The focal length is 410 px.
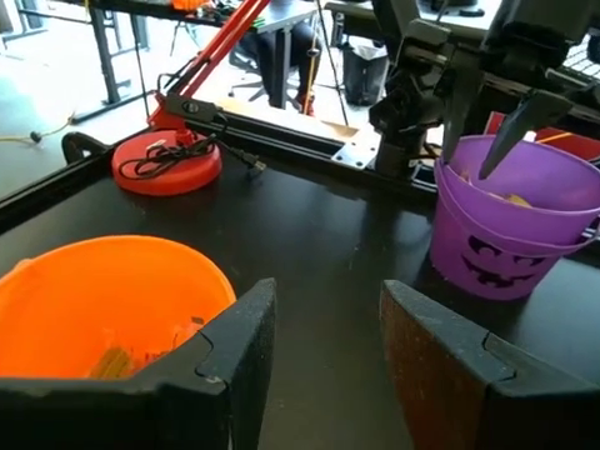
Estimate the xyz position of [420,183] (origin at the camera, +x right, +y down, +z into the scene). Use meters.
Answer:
(0.158, -0.055, 0.543)

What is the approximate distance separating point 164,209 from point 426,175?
35.3cm

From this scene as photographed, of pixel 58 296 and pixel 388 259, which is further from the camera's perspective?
pixel 388 259

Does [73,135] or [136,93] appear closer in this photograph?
[73,135]

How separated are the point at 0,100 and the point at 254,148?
10.507ft

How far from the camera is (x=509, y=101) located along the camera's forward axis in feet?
1.23

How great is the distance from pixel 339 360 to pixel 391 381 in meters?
0.04

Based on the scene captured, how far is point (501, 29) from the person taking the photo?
12.85 inches

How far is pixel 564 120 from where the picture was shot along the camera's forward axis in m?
0.36

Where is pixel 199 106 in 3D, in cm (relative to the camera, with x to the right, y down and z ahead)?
(-12.7, -14.8, 50.1)

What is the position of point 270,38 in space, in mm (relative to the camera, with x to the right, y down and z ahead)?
(-167, -1046, 2263)

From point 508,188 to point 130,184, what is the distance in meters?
0.43

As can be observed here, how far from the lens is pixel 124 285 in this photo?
0.889ft

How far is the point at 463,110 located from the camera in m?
0.34

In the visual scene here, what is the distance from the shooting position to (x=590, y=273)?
45.5 centimetres

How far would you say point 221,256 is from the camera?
0.43m

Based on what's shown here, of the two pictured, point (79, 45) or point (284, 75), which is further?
point (79, 45)

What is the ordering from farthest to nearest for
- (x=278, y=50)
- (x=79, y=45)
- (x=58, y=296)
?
(x=79, y=45), (x=278, y=50), (x=58, y=296)

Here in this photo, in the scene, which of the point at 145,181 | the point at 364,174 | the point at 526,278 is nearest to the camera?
the point at 526,278

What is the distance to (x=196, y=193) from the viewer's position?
52.4cm

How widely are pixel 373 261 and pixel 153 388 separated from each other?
41.6cm

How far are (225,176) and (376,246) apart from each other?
23.3cm

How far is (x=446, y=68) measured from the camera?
13.46 inches
